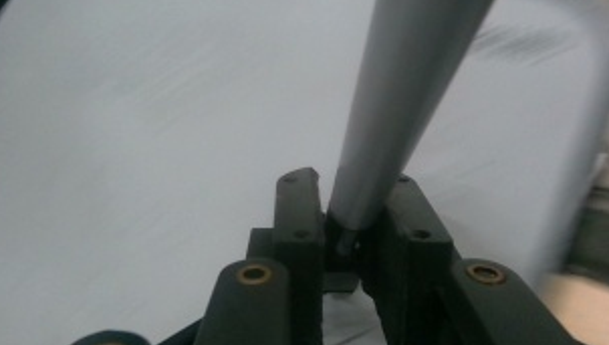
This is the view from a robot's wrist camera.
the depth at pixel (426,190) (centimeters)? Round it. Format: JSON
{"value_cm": 12}

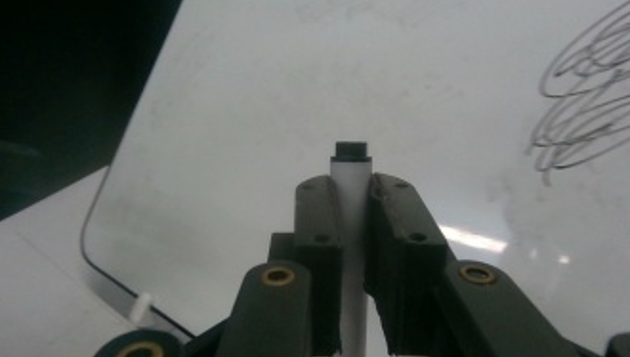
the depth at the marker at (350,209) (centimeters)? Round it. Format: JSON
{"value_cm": 10}

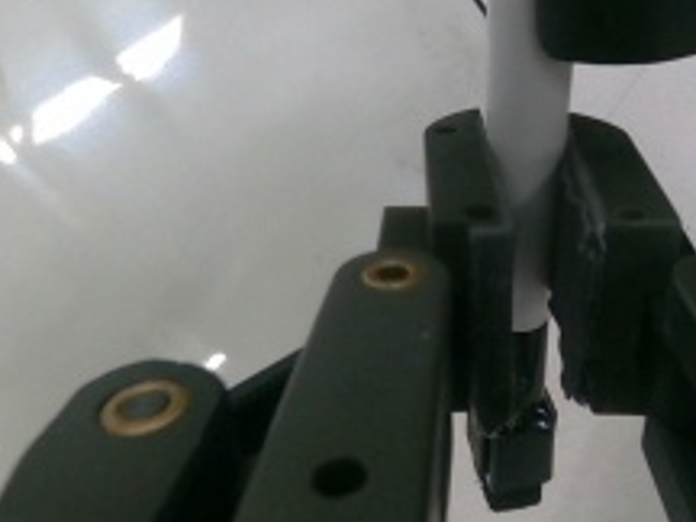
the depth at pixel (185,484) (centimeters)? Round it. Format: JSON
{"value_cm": 6}

